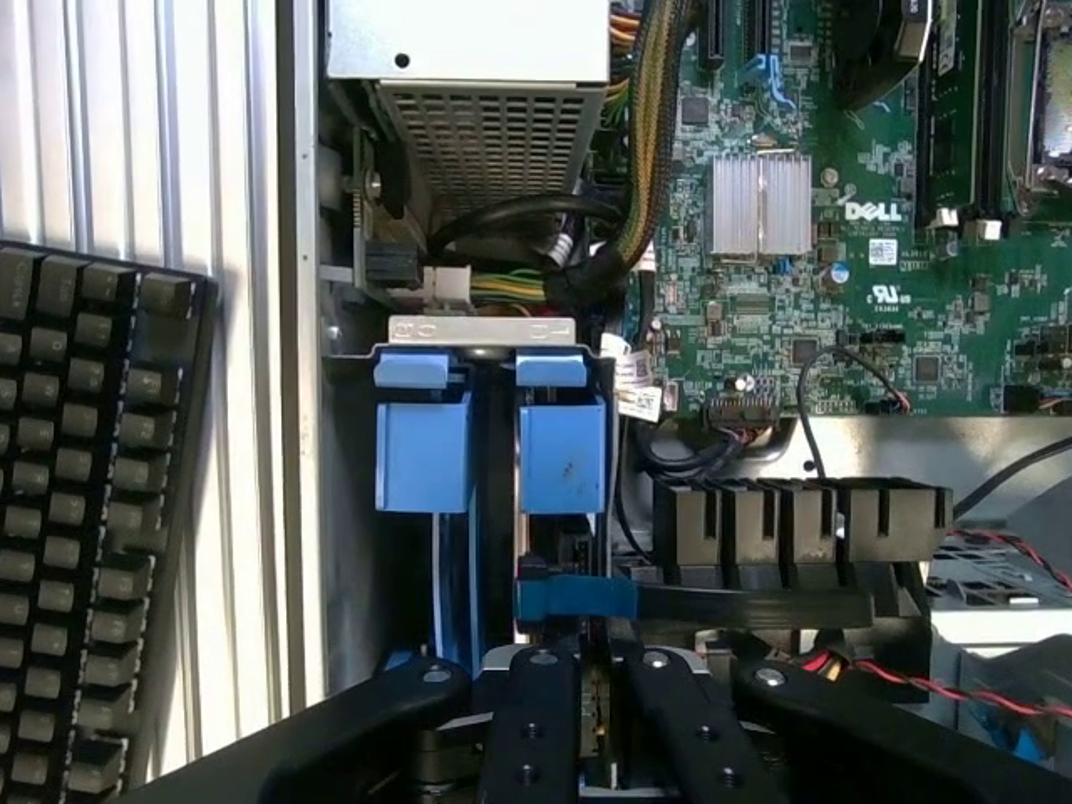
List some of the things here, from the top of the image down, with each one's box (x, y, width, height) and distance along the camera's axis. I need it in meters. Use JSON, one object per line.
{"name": "green motherboard", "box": [652, 0, 420, 415], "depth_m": 0.303}
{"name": "silver heat sink", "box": [327, 0, 283, 218], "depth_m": 0.155}
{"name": "silver heat sink", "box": [705, 154, 107, 102], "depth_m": 0.288}
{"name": "black keyboard", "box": [0, 241, 216, 563], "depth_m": 0.277}

